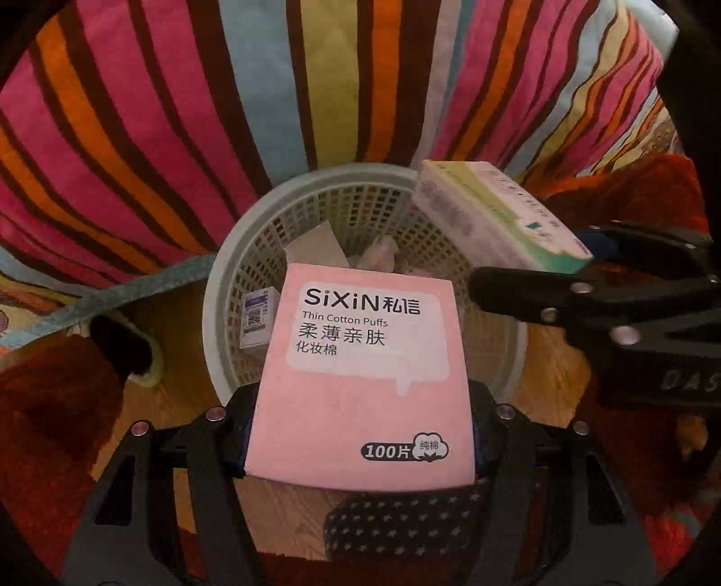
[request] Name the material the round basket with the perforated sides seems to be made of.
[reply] Plastic
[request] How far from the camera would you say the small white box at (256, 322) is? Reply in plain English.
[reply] The small white box at (256, 322) sits about 19.0cm away.
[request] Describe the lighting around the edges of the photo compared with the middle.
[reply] Darker at the edges, especially the corners
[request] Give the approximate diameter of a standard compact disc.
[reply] About 12 centimetres
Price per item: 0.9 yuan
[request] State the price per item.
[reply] The price per item is 0.9 yuan.
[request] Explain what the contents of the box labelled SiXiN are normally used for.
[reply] They are normally used for applying or removing make-up and skincare products.
